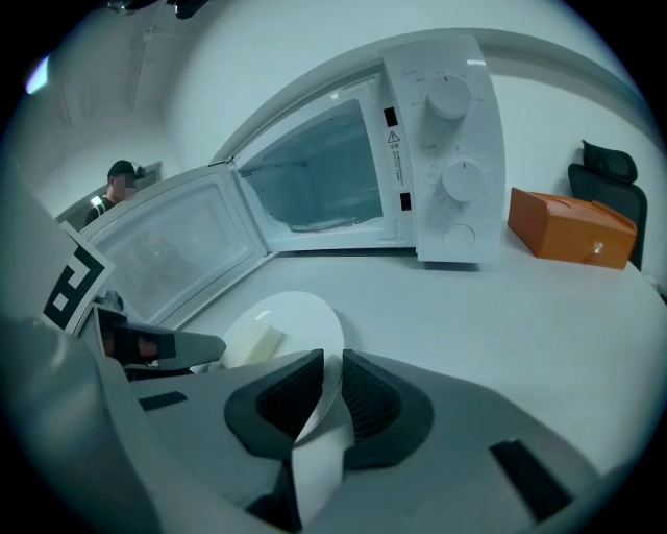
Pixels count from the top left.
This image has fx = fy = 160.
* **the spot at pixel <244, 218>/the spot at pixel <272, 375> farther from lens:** spot at pixel <244, 218>
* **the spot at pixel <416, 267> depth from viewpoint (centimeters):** 20.7
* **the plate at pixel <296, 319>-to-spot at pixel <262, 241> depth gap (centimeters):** 21.3
